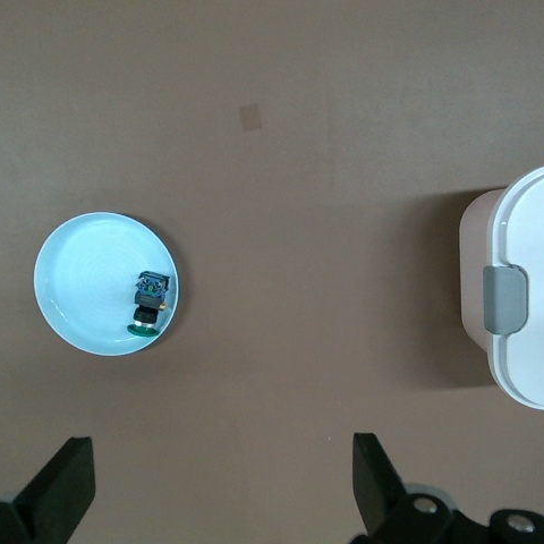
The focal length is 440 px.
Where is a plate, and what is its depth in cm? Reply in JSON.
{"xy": [90, 261], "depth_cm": 56.5}
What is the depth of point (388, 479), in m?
0.12
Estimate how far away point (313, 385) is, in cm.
58.6
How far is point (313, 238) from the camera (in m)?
0.55
